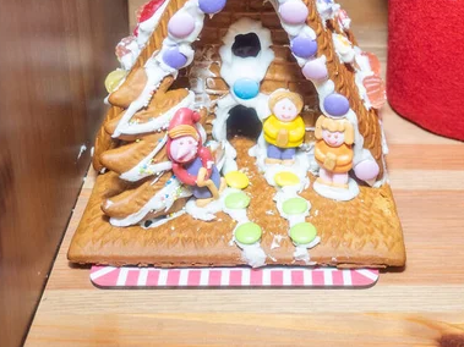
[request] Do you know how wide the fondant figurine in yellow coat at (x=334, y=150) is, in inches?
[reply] Around 0.8 in.
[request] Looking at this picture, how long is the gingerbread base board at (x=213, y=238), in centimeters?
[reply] Around 17.4 cm.
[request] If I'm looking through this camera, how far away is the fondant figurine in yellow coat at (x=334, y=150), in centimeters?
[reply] Around 71.5 cm.
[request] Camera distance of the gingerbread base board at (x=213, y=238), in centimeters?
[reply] Around 69.4 cm.
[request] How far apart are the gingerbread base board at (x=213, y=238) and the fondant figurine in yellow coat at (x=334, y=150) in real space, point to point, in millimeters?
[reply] Around 81 mm.
